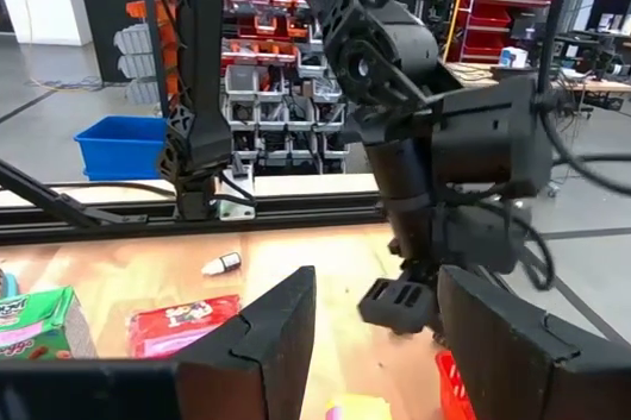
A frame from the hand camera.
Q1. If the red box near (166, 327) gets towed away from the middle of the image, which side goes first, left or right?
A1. left

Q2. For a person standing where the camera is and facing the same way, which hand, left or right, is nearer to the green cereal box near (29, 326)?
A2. left

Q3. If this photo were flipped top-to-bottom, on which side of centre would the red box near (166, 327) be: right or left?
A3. left

